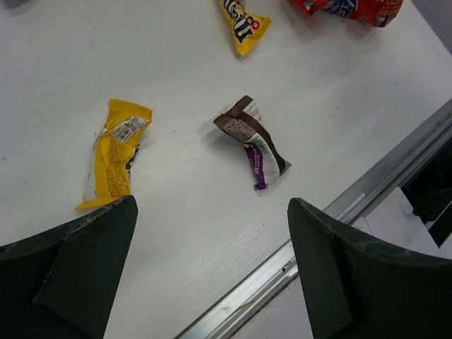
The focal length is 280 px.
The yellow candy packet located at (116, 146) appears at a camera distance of 310 mm.
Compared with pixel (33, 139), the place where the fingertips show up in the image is lower.
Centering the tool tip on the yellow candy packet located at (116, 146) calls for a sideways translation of 112 mm left.
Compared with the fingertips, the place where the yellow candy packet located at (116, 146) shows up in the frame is higher.
